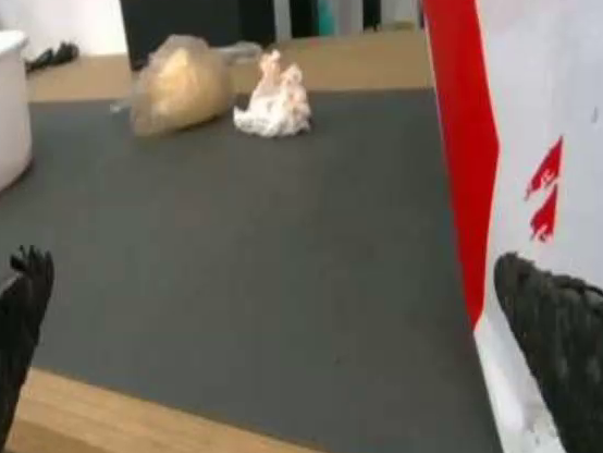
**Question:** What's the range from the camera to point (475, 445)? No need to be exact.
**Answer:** 21 cm.

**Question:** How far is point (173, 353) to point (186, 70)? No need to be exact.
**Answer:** 31 cm.

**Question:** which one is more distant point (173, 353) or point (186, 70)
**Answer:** Point (186, 70).

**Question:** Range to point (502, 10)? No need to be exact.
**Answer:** 17 cm.

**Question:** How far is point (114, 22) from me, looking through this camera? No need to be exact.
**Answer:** 96 cm.

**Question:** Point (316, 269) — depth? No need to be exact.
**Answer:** 31 cm.

